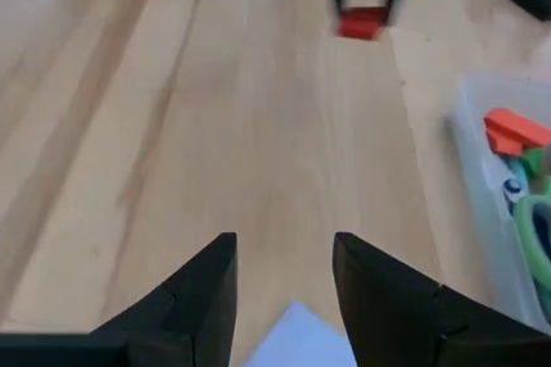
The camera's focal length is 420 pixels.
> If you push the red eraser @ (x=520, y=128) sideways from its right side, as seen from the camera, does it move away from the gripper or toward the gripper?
toward the gripper
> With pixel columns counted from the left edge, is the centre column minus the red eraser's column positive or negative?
negative
